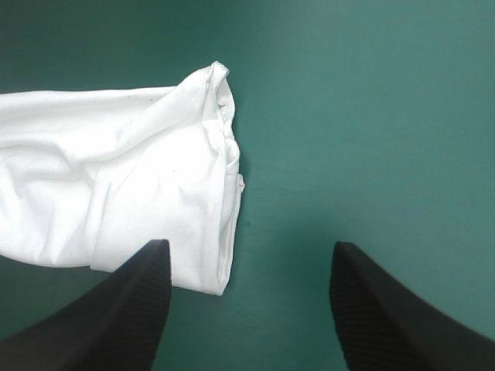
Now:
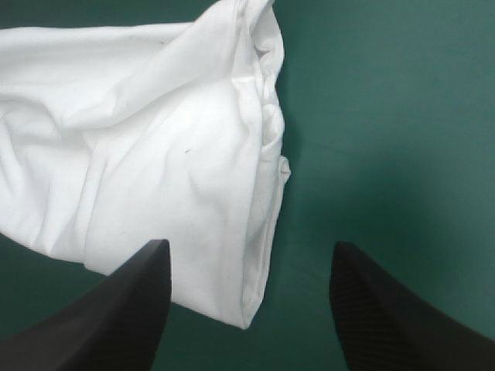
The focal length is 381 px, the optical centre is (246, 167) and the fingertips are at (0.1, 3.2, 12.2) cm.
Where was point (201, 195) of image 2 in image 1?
[188, 197]
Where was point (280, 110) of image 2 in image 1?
[236, 142]
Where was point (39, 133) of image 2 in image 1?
[46, 169]
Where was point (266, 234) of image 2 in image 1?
[230, 229]
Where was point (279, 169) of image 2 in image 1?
[237, 182]
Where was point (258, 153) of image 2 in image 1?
[225, 168]
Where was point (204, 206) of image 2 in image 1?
[190, 205]
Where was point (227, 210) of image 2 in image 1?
[206, 206]
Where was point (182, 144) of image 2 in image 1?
[170, 167]
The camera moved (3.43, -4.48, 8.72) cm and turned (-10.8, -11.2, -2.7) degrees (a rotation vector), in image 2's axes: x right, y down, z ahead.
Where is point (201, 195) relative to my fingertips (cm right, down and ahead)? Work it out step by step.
In image 1: (188, 197)
Lens distortion: small
Without the rotation = (188, 197) rotated by (10.8, 11.2, 2.7) degrees = (263, 124)
Shift in y = 124 - 195 = -71 px
Pixels from centre = 124 - 167 = -43 px
Depth = (focal length * move down - pixels from centre * move ahead) / shift = (381 * (-4.48) - (-43) * 8.72) / (-71) = (-1706.88 - (-374.96)) / (-71) = -1331.92 / (-71) = 18.8 cm
Right of the camera = (x - centre x) * depth / focal length = (201 - 246) * 18.8 / 381 = -2.2 cm
Down from the camera = (y - centre y) * depth / focal length = (195 - 167) * 18.8 / 381 = 1.4 cm
From the fingertips = (right, down, depth) - fingertips = (-2.2, 1.4, 18.8) - (0.1, 3.2, 12.2) = (-2.3, -1.8, 6.6) cm
Between the fingers? no
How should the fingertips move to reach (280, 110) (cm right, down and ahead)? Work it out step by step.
In image 1: (236, 142)
Lens distortion: small
Without the rotation = (236, 142) rotated by (10.8, 11.2, 2.7) degrees = (315, 68)
Shift in y = 68 - 110 = -42 px
Pixels from centre = 68 - 167 = -99 px
Depth = (focal length * move down - pixels from centre * move ahead) / shift = (381 * (-4.48) - (-99) * 8.72) / (-42) = (-1706.88 - (-863.28)) / (-42) = -843.6 / (-42) = 20.1 cm
Right of the camera = (x - centre x) * depth / focal length = (280 - 246) * 20.1 / 381 = 1.8 cm
Down from the camera = (y - centre y) * depth / focal length = (110 - 167) * 20.1 / 381 = -3.0 cm
From the fingertips = (right, down, depth) - fingertips = (1.8, -3.0, 20.1) - (0.1, 3.2, 12.2) = (1.7, -6.2, 7.9) cm
Between the fingers? no
